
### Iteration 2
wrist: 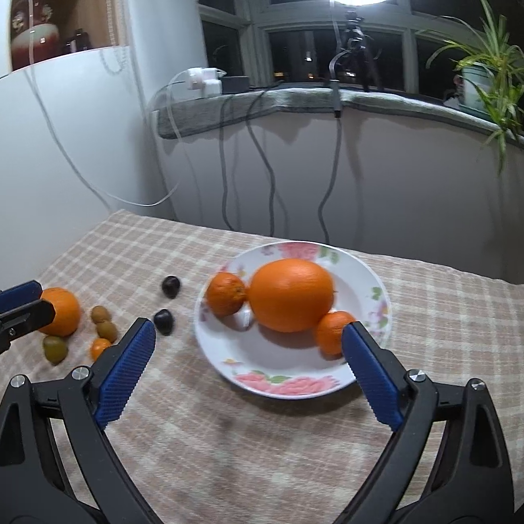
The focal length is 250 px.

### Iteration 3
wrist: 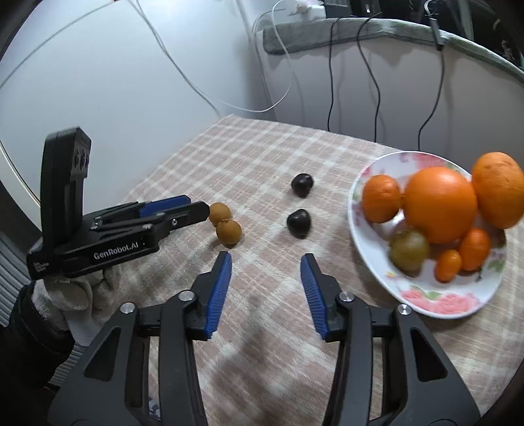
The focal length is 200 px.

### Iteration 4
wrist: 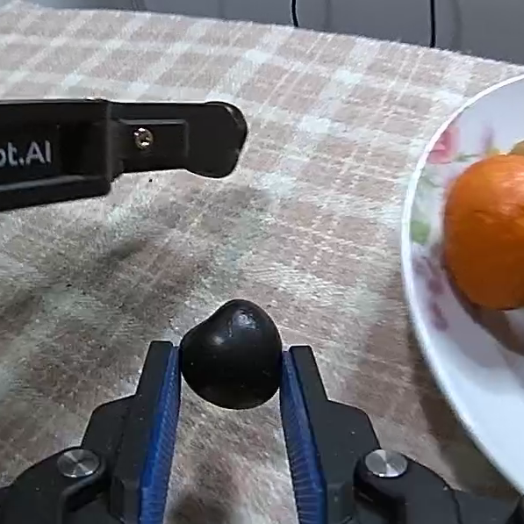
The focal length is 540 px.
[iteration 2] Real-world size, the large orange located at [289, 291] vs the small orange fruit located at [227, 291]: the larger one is the large orange.
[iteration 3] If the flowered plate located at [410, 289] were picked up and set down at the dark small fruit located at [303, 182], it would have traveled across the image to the left.
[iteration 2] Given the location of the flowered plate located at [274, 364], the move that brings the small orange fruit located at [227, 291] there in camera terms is 4 centimetres to the right, 6 centimetres down and 1 centimetre back.
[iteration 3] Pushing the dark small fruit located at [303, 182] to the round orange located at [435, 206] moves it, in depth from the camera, closer
